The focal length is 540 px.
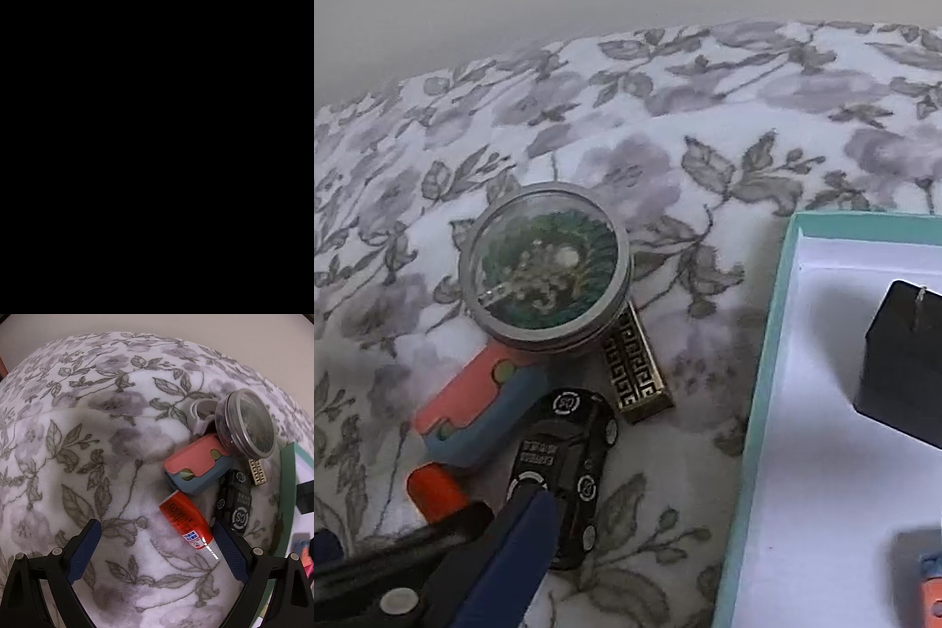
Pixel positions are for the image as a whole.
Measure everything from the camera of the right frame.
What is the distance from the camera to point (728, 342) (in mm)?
224

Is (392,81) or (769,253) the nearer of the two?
(769,253)

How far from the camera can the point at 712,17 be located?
1.267ft

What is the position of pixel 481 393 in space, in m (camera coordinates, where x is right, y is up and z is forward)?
(-0.065, -0.033, 0.229)

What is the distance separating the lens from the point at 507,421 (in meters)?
0.22

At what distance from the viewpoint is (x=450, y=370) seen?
26.7cm

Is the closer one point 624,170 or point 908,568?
point 908,568

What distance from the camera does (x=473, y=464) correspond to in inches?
8.64

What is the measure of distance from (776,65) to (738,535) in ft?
0.98

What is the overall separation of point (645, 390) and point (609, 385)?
0.091 feet

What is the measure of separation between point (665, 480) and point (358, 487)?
0.552 ft

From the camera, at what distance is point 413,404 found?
0.27 m

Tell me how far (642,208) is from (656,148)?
0.05 m

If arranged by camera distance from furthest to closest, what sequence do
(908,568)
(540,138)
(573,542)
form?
(540,138), (573,542), (908,568)

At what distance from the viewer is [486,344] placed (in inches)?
10.50

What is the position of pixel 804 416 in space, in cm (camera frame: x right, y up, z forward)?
(6.5, -3.9, 19.3)

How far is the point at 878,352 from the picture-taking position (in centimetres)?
14.9

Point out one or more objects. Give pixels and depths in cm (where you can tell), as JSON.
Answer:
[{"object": "round clear-lidded tin", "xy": [546, 269]}, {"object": "red tube", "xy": [433, 490], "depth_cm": 20.7}, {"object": "pink-and-blue case", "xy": [473, 411], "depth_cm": 22.5}, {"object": "black toy car", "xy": [566, 472], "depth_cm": 19.1}, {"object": "black charger", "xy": [927, 362], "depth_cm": 13.8}, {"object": "gold patterned block", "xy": [636, 366], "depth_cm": 21.6}]
